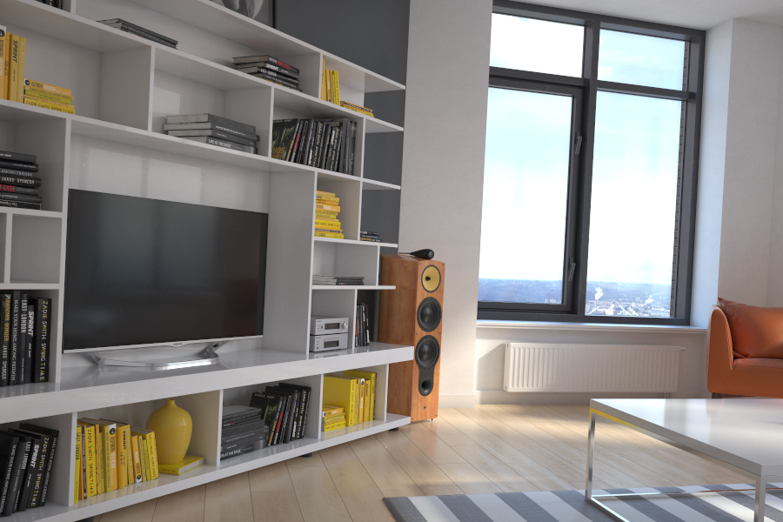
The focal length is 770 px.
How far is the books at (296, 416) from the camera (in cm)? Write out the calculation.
Edges: (285, 384), (300, 437)
Actual span ≈ 28.4 cm
Apparent span = sqrt((300 - 285)^2 + (437 - 384)^2) = 55 px
Distance from the camera = focal length * actual span / apparent span = 770 * 28.4 / 55 = 397.6 cm
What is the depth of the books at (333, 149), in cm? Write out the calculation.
Edges: (341, 118), (342, 173)
Actual span ≈ 30.4 cm
Apparent span = sqrt((342 - 341)^2 + (173 - 118)^2) = 55 px
Distance from the camera = focal length * actual span / apparent span = 770 * 30.4 / 55 = 425.6 cm
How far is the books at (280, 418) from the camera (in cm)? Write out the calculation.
Edges: (276, 391), (280, 443)
Actual span ≈ 25.8 cm
Apparent span = sqrt((280 - 276)^2 + (443 - 391)^2) = 52 px
Distance from the camera = focal length * actual span / apparent span = 770 * 25.8 / 52 = 382.0 cm
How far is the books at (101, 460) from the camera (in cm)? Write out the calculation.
Edges: (91, 418), (107, 491)
Actual span ≈ 28.1 cm
Apparent span = sqrt((107 - 91)^2 + (491 - 418)^2) = 75 px
Distance from the camera = focal length * actual span / apparent span = 770 * 28.1 / 75 = 288.5 cm
